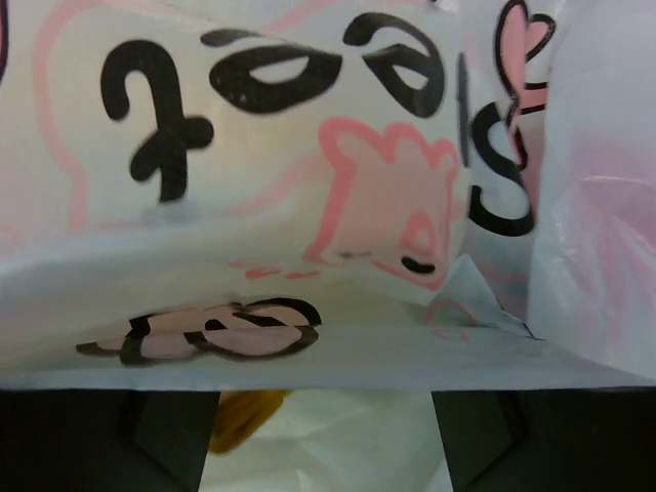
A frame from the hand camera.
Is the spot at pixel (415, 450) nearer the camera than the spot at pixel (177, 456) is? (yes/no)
No
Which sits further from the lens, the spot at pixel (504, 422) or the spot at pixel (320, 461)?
The spot at pixel (320, 461)
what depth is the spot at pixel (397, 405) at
Roughly 0.185 m
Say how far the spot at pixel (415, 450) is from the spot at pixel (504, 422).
Roughly 0.133 m
